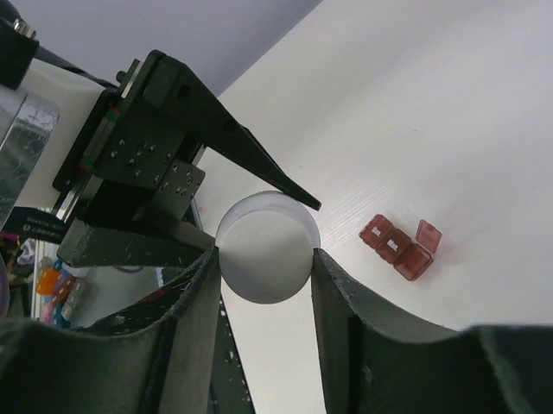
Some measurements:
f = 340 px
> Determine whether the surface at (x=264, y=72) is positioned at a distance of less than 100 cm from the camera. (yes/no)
yes
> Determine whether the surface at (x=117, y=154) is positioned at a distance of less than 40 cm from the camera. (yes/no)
yes
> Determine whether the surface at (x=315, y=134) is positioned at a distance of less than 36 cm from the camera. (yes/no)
no
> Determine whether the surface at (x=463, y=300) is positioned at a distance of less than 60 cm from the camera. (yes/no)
yes
